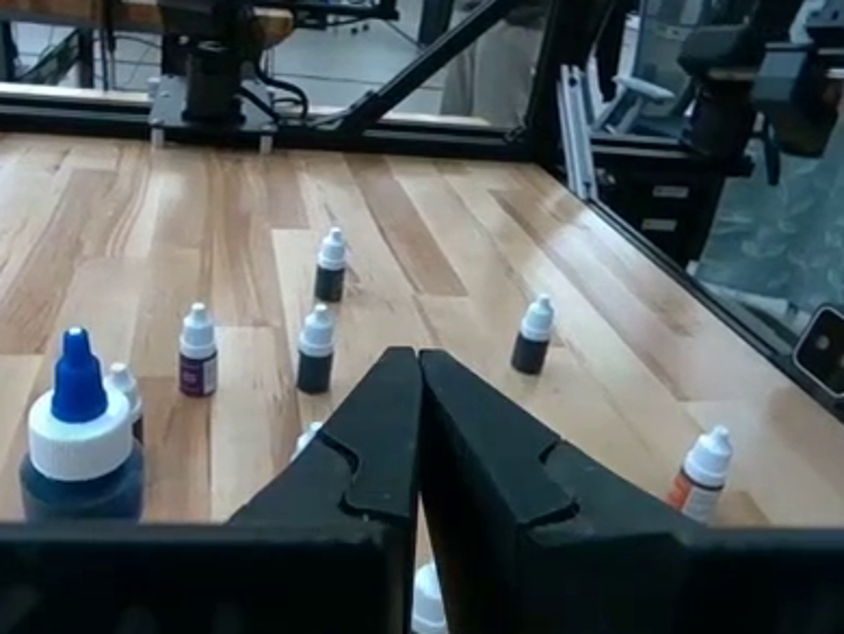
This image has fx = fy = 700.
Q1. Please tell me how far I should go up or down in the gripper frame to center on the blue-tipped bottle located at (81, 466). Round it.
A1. down by 0.06 m

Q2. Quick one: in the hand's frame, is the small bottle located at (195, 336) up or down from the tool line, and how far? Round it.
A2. down by 0.10 m

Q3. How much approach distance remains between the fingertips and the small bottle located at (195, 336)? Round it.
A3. approx. 0.22 m

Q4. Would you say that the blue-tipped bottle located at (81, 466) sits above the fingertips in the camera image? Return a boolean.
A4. false

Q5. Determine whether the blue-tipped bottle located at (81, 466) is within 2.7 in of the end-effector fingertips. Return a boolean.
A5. false

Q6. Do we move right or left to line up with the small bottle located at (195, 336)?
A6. left

